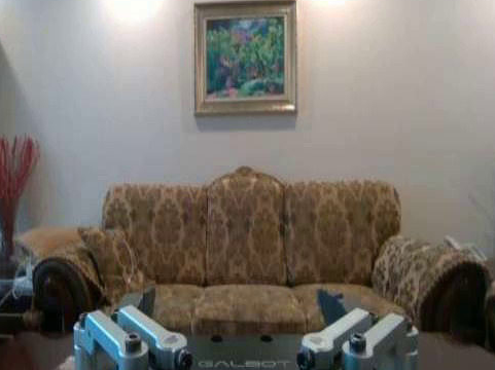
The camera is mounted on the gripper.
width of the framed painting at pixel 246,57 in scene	78.7 cm
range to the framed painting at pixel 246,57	257.6 cm
